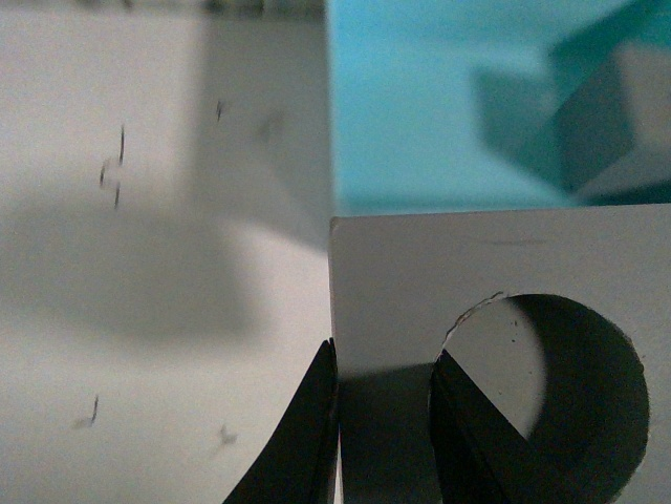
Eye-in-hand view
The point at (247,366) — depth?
Around 29.2 cm
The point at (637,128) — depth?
Around 28.5 cm
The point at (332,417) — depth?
Around 8.0 cm
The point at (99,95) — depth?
Around 35.6 cm
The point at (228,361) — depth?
Around 29.1 cm
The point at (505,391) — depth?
Around 10.8 cm
